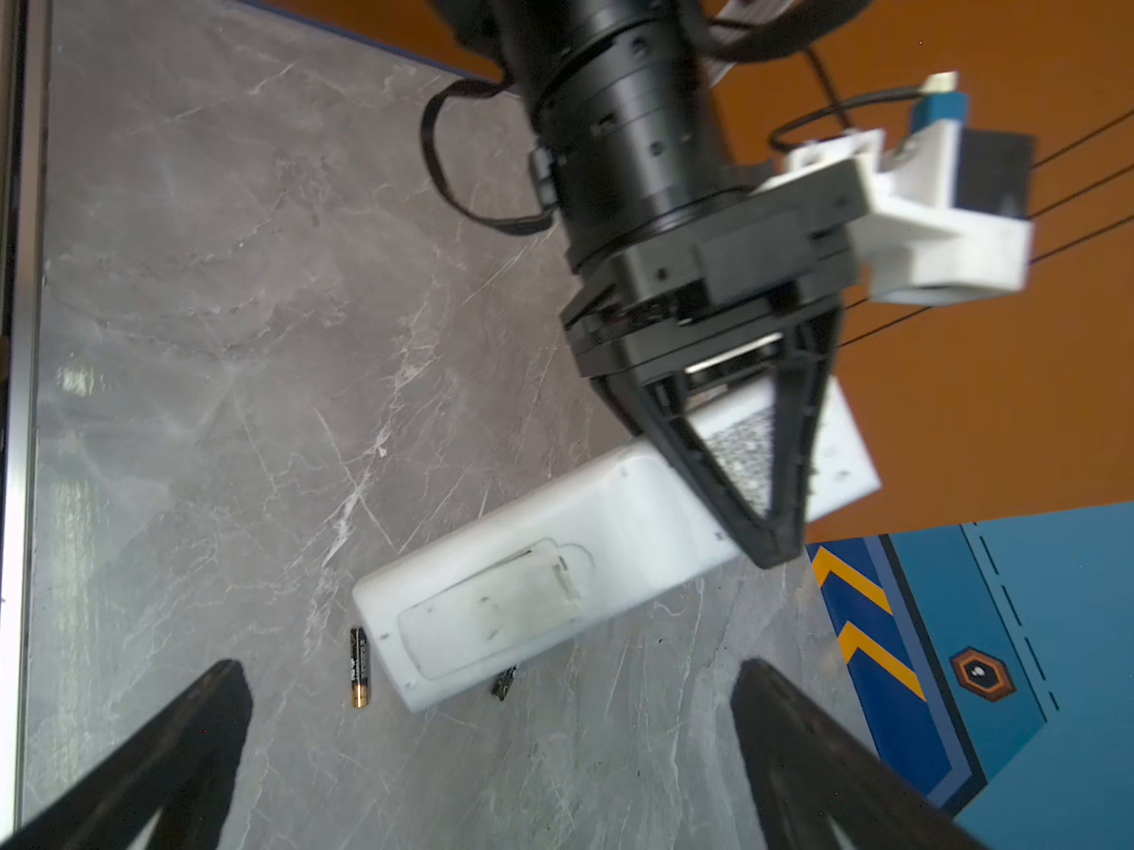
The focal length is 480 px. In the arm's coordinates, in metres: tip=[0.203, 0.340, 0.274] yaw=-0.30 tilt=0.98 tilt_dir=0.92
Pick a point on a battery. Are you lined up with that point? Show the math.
Battery: at (359, 666)
Where the gripper would land if it went straight down: (381, 669)
Offset right in the picture ≈ 0.031 m (as if seen from straight overhead; perspective puts the point's pixel left of the landing spot)
Offset up in the picture ≈ -0.004 m
Picture right, in the arm's axes = (cos(yaw), sin(yaw)) = (cos(-0.30), sin(-0.30)) = (0.955, -0.296)
Picture up, in the arm's axes = (-sin(yaw), cos(yaw)) = (0.296, 0.955)
Move = offset right × picture right + offset up × picture up = 0.031 × (0.955, -0.296) + (-0.004) × (0.296, 0.955) = (0.028, -0.013) m
Target = tip + move = (0.203, 0.340) + (0.028, -0.013) = (0.231, 0.327) m
Distance to move = √(0.028² + (-0.013)²) = 0.031 m
Lined up (within 0.02 m)? 0.031 ≥ 0.02, so no
